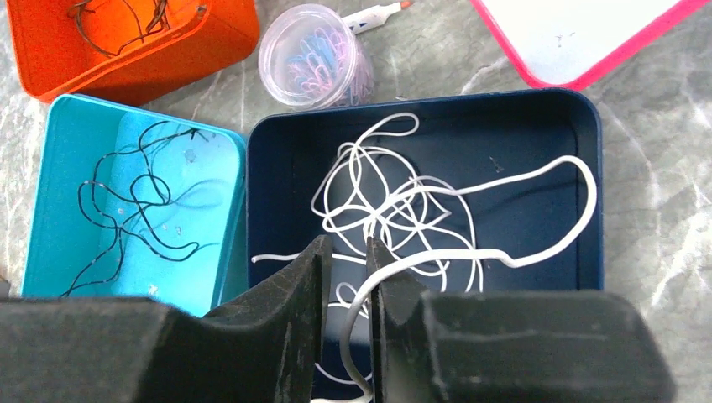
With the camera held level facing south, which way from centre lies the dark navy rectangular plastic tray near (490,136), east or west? west
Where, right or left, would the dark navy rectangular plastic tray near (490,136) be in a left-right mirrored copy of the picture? left
